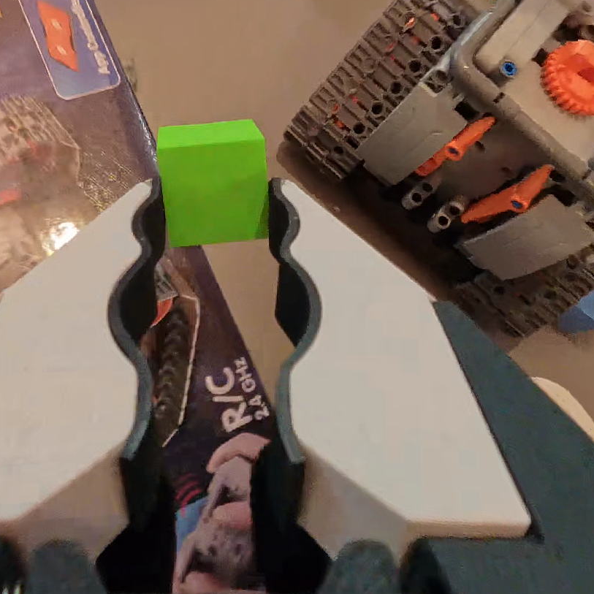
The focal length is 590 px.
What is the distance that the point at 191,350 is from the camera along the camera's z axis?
21.9 centimetres

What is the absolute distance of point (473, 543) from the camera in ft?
0.223

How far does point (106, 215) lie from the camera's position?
0.110m

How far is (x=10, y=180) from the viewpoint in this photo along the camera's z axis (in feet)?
0.673

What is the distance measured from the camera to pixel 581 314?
325mm

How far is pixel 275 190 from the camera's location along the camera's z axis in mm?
125
